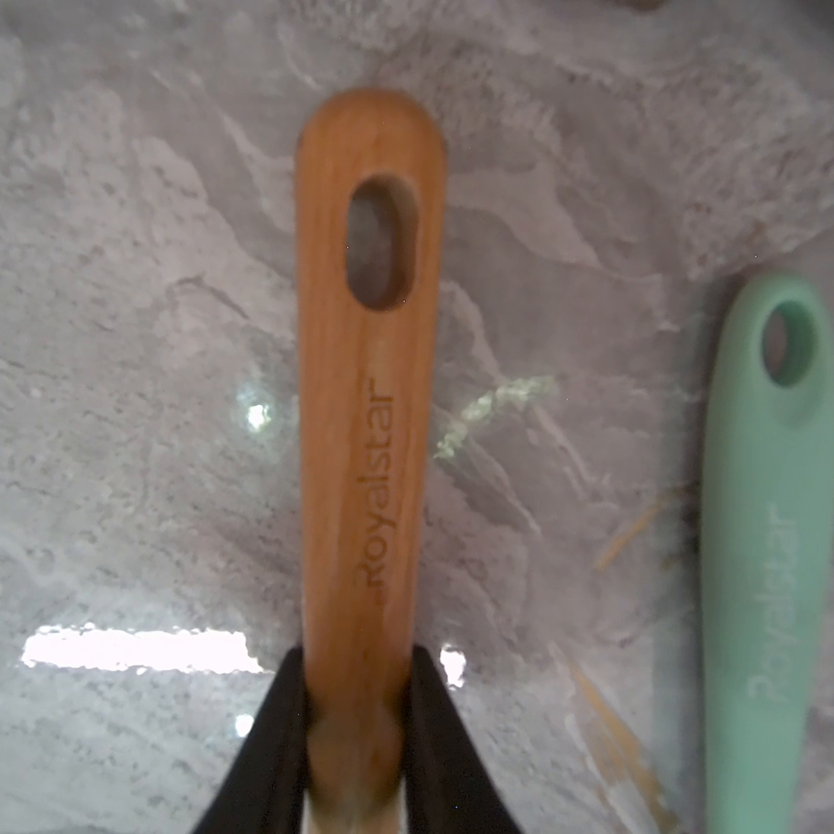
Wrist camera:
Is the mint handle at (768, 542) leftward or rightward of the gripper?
right

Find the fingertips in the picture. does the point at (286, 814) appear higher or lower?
lower

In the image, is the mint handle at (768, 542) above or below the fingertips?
above

